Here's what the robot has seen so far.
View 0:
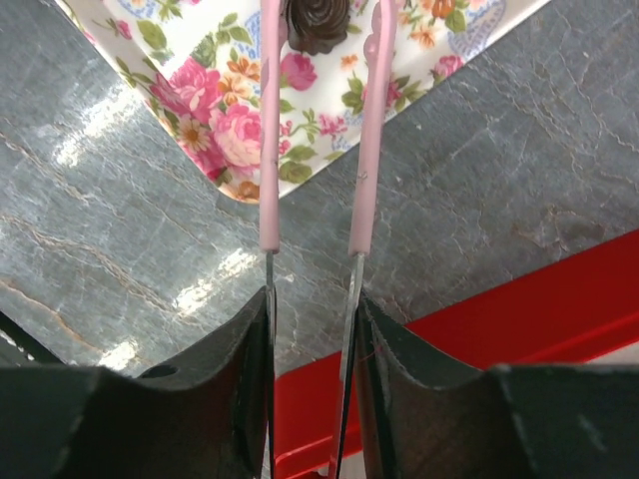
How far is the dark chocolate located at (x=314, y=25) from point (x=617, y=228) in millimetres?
around 189 mm

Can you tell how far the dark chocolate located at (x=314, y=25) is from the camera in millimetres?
around 156 mm

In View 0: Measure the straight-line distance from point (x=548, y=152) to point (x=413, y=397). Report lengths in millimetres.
around 182 mm

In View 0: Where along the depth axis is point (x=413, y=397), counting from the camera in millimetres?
around 53 mm

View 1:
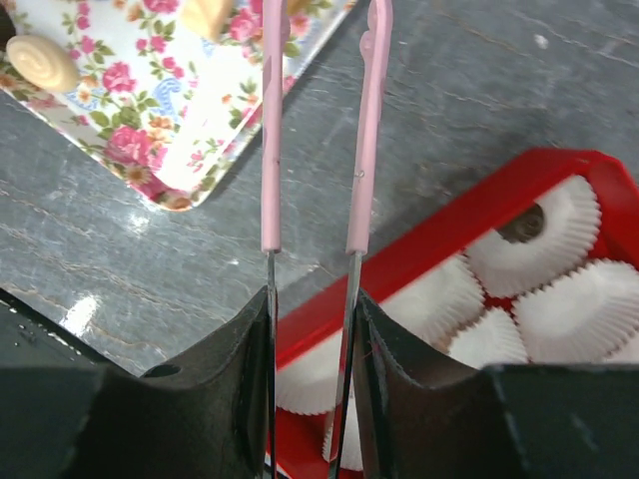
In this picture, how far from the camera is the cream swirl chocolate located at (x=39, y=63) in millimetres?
around 221 mm

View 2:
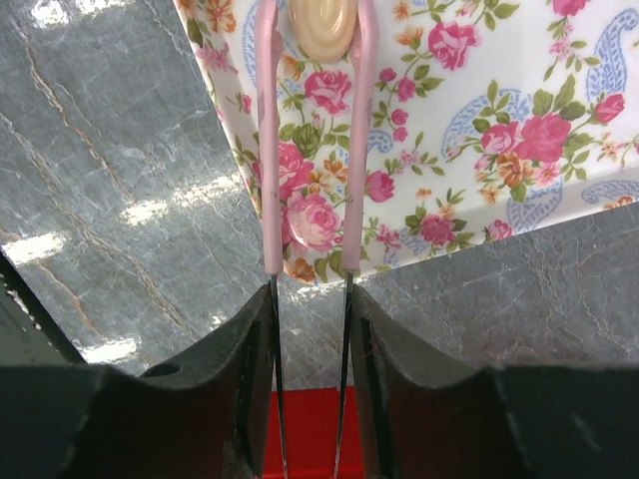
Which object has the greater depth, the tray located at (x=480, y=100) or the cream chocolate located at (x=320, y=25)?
the tray

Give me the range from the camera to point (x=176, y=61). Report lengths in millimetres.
around 159 mm

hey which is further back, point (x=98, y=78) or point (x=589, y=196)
point (x=589, y=196)

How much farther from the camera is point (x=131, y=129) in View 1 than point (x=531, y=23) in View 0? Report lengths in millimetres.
72 mm

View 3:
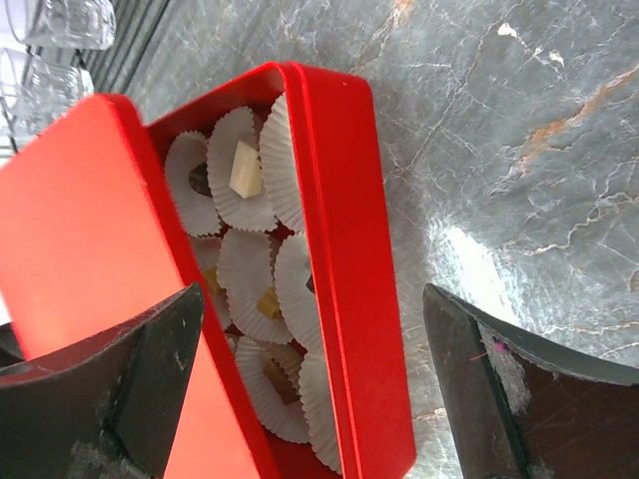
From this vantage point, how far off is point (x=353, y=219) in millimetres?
around 201 mm

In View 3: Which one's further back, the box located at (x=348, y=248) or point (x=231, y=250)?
point (x=231, y=250)

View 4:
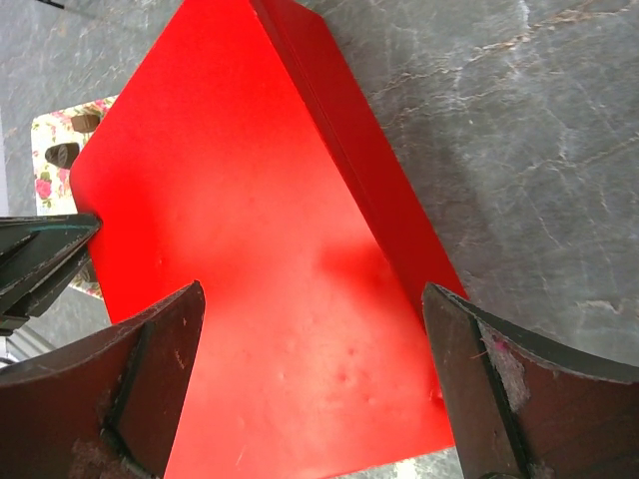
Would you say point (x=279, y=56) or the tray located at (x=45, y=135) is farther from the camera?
the tray located at (x=45, y=135)

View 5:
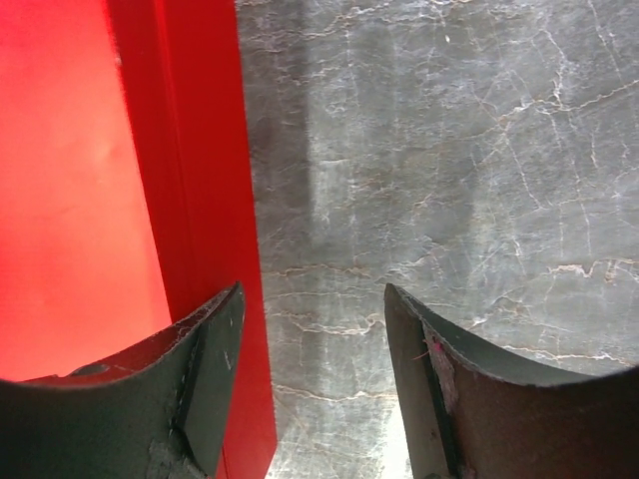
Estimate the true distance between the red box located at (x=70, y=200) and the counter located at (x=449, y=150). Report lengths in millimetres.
around 134 mm

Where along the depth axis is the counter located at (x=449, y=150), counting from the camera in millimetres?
around 156 mm

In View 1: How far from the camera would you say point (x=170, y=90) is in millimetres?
around 236 mm

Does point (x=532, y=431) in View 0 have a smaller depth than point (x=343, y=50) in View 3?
yes

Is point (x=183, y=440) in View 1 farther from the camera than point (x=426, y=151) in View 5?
no

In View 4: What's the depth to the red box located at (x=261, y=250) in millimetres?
around 191 mm

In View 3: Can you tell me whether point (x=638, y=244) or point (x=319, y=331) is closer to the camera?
point (x=638, y=244)

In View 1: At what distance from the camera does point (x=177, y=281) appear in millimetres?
around 273 mm

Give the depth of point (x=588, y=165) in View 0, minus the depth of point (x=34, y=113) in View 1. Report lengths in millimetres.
-50 mm

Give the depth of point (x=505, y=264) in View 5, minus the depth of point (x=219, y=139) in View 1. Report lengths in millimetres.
-79 mm

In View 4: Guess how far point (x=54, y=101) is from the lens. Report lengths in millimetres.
around 500 mm

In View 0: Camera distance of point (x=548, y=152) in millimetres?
around 191 mm

